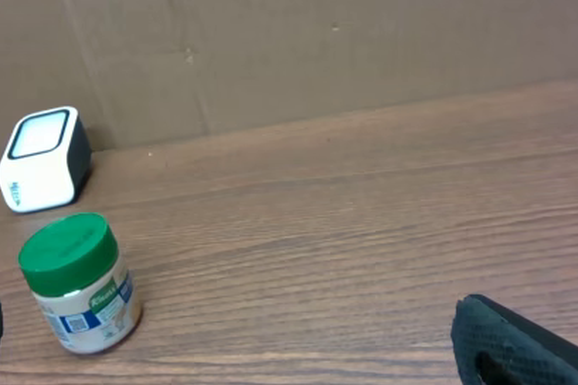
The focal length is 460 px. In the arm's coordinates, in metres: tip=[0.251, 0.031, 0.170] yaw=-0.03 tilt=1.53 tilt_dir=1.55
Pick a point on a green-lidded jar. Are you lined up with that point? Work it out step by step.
Green-lidded jar: pixel (77, 275)
Spot straight below the gripper: below the image
Offset right in the image ≈ -0.134 m
Offset up in the image ≈ 0.165 m
Image right, in the arm's axes = (cos(yaw), sin(yaw)) = (cos(-0.03), sin(-0.03)) = (1.000, -0.030)
Image up, in the arm's axes = (-sin(yaw), cos(yaw)) = (0.030, 1.000)
Move = offset right * image right + offset up * image up = -0.134 * (1.000, -0.030) + 0.165 * (0.030, 1.000) = (-0.129, 0.169) m
Target = tip + move = (0.251, 0.031) + (-0.129, 0.169) = (0.122, 0.200) m
Length of the move = sqrt((-0.129)^2 + 0.169^2) = 0.213 m
Lined up (within 0.02 m)? 0.213 >= 0.02, so no
